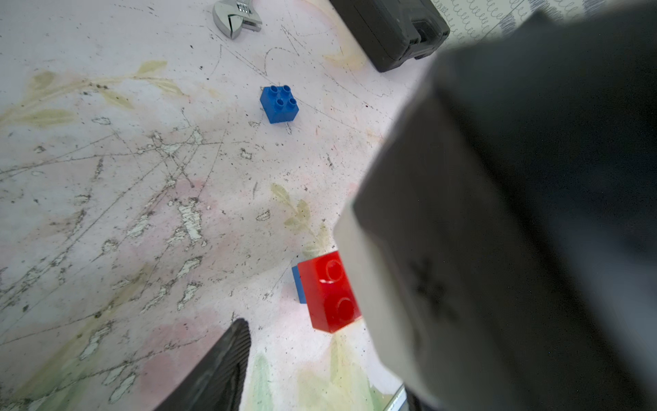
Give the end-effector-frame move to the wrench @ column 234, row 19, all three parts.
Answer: Left by 10.5 centimetres, up by 14.3 centimetres and forward by 27.2 centimetres
